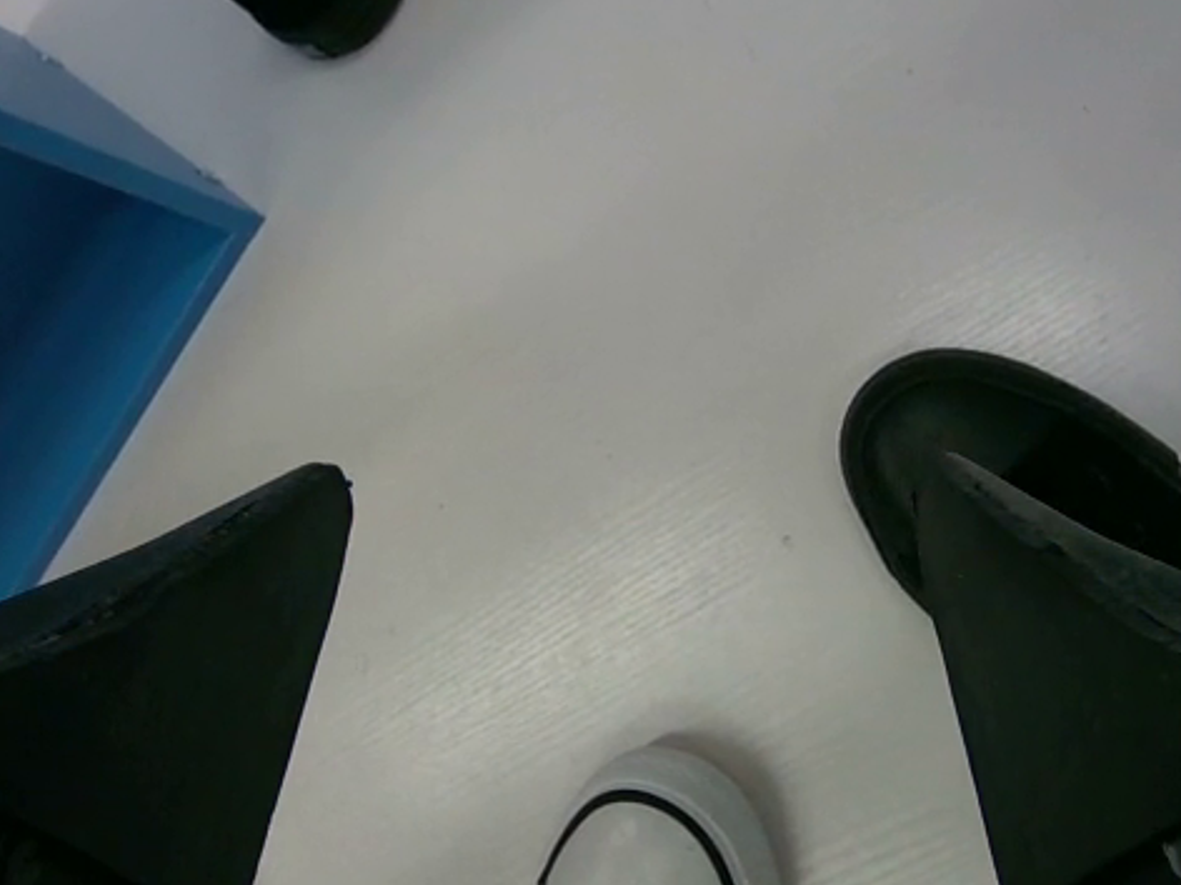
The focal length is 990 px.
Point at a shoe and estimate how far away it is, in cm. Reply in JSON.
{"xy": [661, 863], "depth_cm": 31.2}
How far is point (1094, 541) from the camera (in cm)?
10.6
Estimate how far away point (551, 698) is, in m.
0.373
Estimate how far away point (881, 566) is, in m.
0.345
